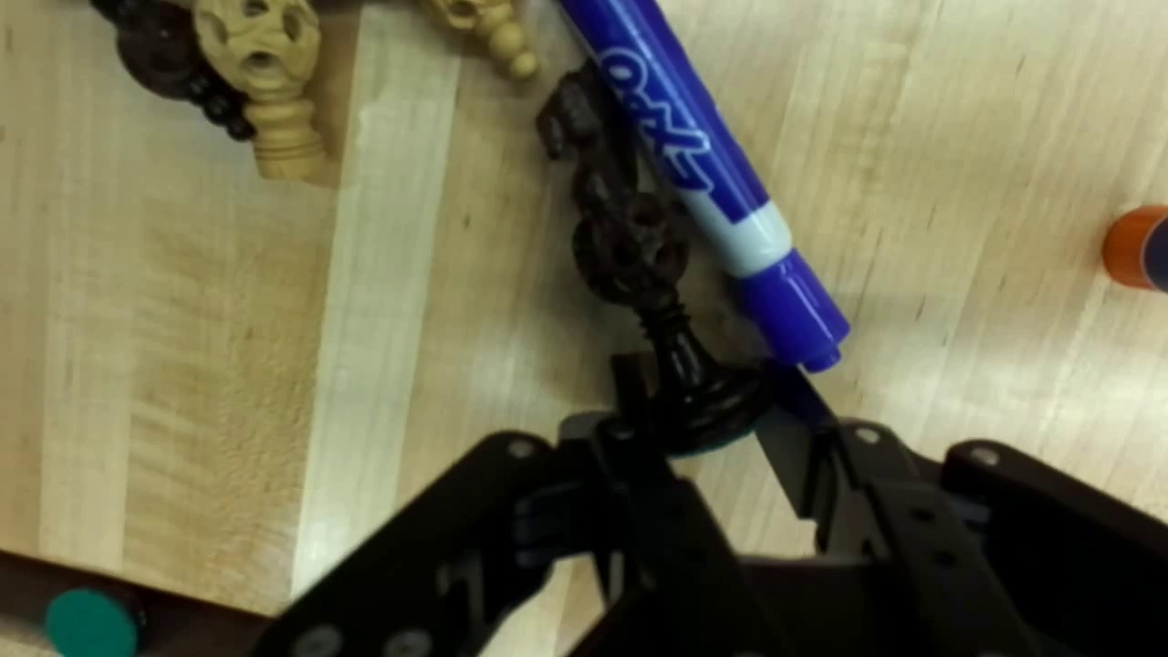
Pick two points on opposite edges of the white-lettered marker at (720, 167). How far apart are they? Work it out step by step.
True size ≈ 1.6 cm
Opposite edges: (679, 192), (744, 154)
Size in the image = √((744 - 679)² + (192 - 154)²) = 75 px
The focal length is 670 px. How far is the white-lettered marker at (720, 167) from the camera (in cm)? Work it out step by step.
Distance = focal length · true size / size in the image = 670 · 1.6 / 75 = 14.3 cm
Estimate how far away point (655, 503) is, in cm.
9.7
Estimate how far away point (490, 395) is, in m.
0.18
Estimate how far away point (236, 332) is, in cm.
18.0
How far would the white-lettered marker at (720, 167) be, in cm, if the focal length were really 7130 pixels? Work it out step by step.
Distance = focal length · true size / size in the image = 7130 · 1.6 / 75 = 152.1 cm
